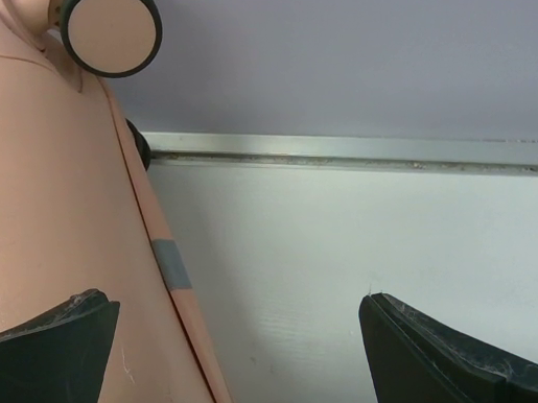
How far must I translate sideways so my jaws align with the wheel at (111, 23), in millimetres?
69 mm left
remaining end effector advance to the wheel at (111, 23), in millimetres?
167 mm
